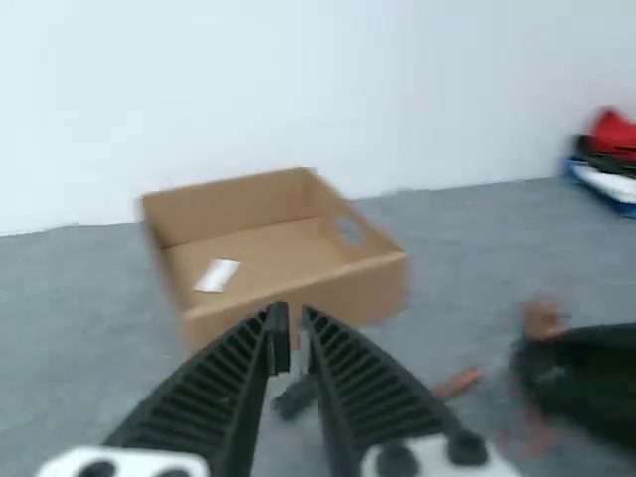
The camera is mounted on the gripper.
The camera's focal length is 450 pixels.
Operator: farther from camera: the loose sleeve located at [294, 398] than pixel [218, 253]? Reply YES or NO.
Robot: NO
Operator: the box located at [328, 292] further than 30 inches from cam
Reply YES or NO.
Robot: NO
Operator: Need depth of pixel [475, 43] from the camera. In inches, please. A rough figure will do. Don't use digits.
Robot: Twenty-one inches
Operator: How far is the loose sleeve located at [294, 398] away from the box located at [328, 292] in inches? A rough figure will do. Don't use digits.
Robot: Three inches
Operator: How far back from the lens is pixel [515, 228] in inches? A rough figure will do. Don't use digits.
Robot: Twenty-two inches
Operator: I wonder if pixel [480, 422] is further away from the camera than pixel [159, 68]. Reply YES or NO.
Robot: NO
